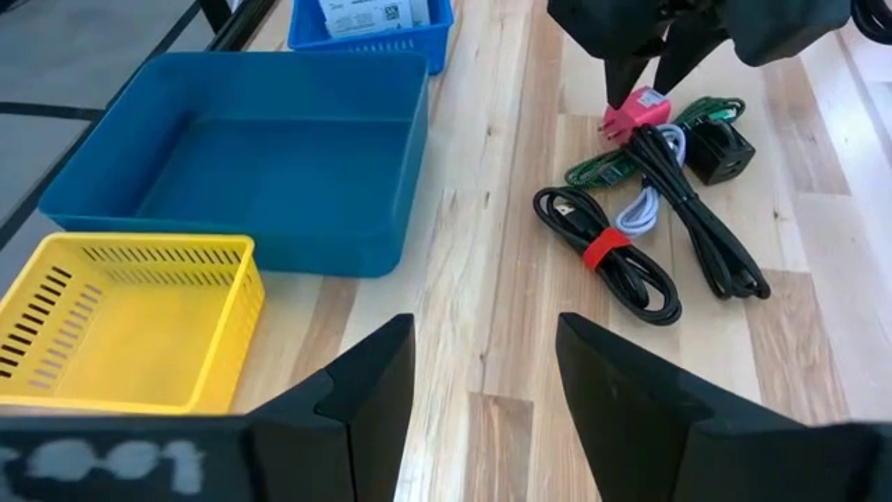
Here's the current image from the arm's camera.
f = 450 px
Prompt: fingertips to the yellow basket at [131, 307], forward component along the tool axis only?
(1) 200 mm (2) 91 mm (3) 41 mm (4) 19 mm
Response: (1) 200 mm

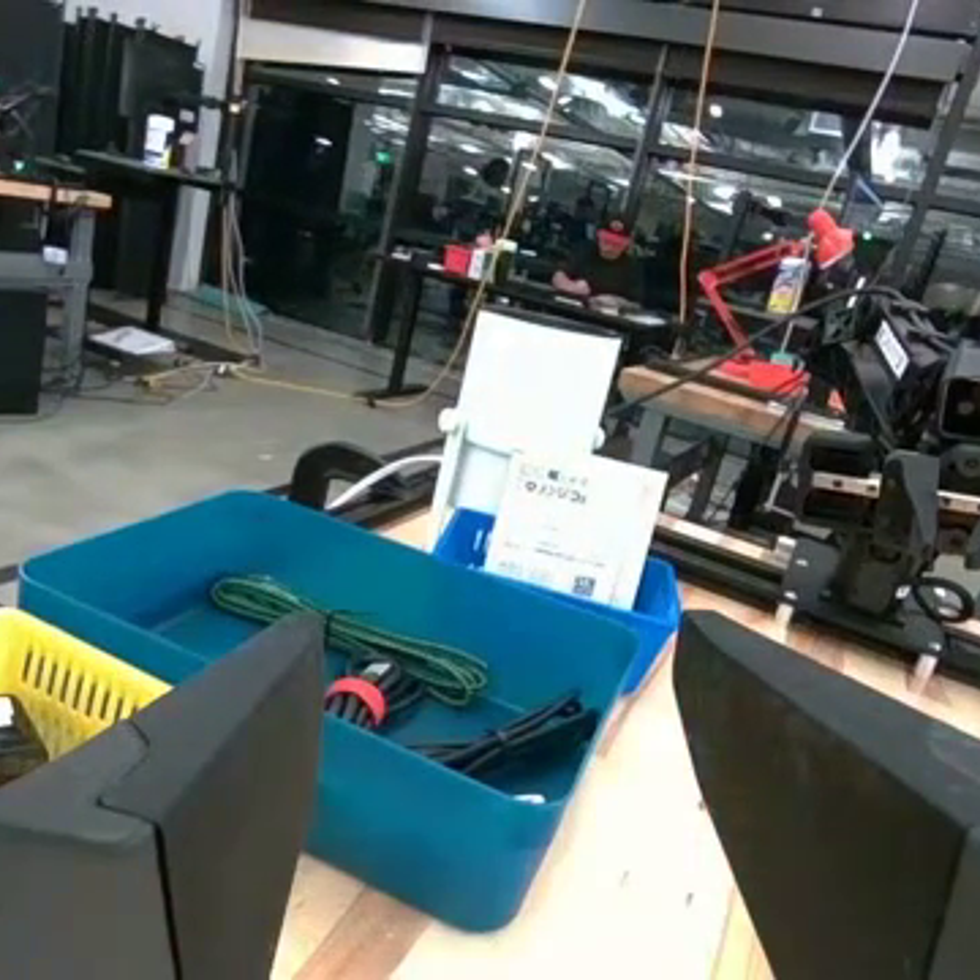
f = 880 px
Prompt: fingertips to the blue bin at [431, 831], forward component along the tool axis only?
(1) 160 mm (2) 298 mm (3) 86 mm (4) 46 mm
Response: (1) 160 mm

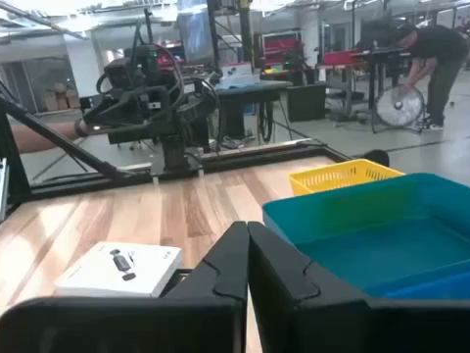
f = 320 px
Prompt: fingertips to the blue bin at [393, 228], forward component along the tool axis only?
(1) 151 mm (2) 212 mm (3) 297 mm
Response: (3) 297 mm

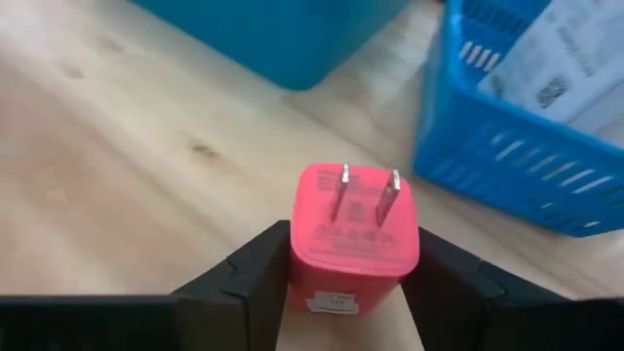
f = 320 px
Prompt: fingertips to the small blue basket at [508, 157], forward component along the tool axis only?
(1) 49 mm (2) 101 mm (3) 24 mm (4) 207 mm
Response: (3) 24 mm

